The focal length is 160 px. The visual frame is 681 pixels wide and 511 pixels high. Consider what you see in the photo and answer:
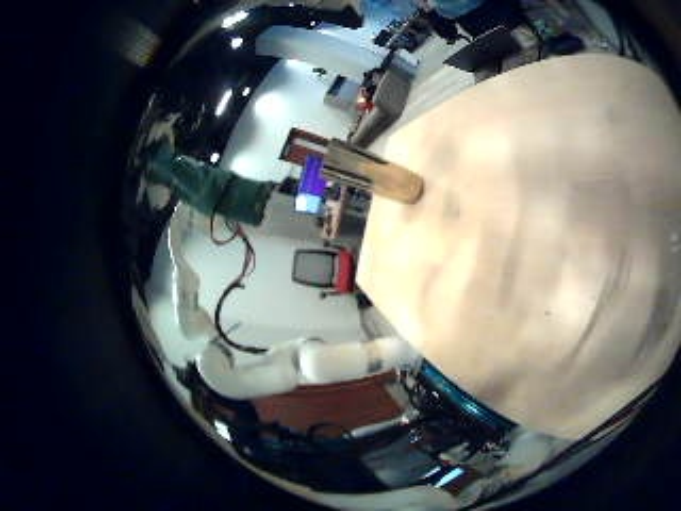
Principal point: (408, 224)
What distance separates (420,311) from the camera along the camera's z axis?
0.374 meters

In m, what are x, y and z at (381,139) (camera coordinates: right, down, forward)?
(-0.518, -1.627, 2.791)

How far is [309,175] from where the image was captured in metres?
1.686

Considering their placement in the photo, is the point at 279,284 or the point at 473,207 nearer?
the point at 473,207

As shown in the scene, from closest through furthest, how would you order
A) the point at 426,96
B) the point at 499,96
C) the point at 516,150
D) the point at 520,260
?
the point at 520,260 < the point at 516,150 < the point at 499,96 < the point at 426,96

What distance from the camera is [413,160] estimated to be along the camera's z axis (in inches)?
21.06

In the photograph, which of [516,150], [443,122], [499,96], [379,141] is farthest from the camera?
[379,141]

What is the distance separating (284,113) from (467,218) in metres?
4.398

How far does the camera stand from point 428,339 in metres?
0.330

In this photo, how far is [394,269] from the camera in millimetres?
499

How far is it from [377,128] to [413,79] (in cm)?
125.9

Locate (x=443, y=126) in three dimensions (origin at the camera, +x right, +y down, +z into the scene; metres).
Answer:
(0.107, -0.307, 0.443)

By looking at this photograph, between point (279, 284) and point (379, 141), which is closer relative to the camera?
point (279, 284)

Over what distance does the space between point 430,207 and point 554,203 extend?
28.5 centimetres

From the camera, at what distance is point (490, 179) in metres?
0.296

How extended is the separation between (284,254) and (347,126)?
3.259 meters

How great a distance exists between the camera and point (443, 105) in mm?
461

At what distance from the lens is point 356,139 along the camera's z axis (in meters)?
3.078

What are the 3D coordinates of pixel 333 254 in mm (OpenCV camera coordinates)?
(-952, 367, 1862)

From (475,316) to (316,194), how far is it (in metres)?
2.076

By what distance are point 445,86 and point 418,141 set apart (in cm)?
191.6

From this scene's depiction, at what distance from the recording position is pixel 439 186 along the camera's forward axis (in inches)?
16.22

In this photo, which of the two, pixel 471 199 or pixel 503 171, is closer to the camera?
pixel 503 171
